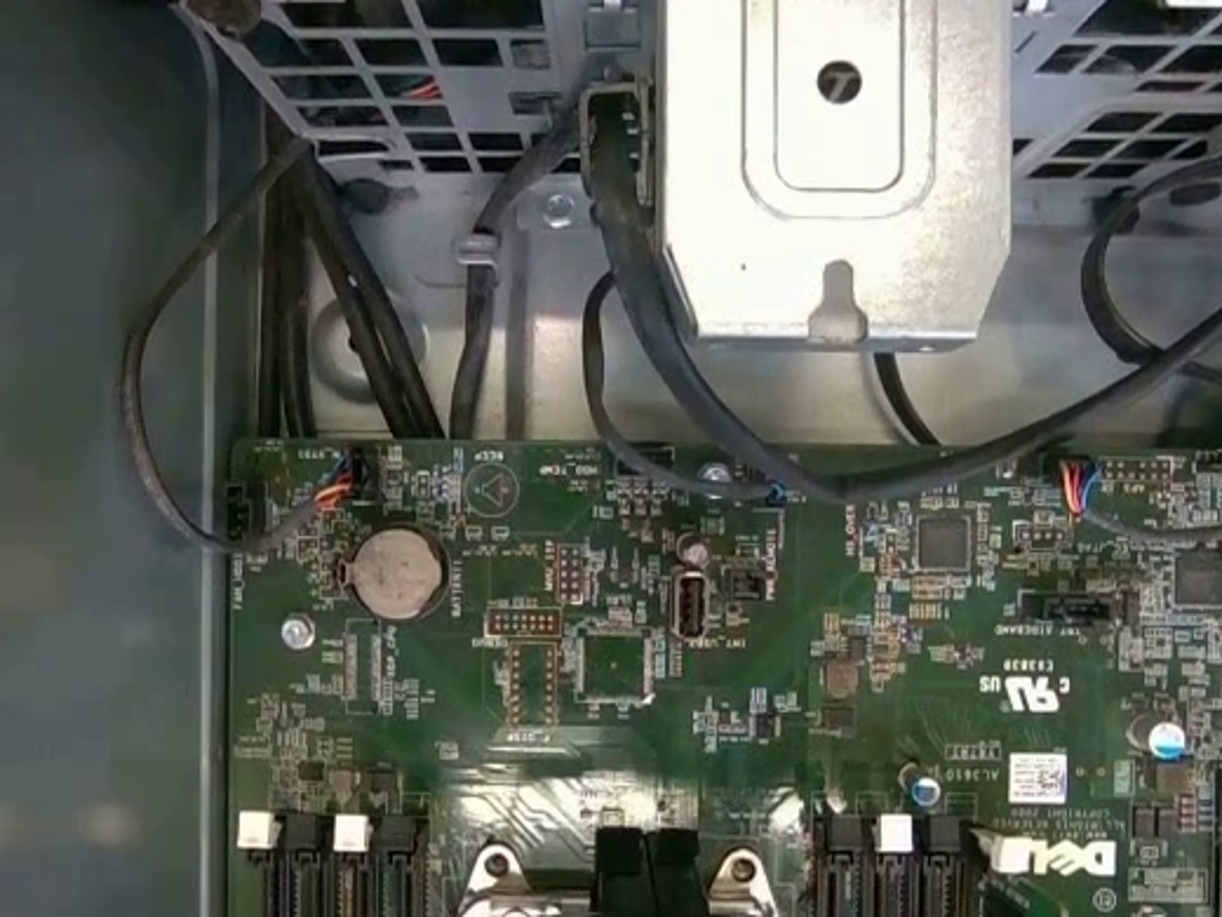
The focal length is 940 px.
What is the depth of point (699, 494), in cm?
21.1
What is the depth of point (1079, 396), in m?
0.223
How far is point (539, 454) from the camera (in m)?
0.212
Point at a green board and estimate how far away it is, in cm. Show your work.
Pixel: (873, 643)
Endpoints: (231, 617), (1217, 773)
Apparent size = √((1217 − 231)² + (773 − 617)²) = 998 px
Physical size ≈ 22.7 cm
Depth = focal length × physical size / apparent size = 940 × 22.7 / 998 = 21.4 cm
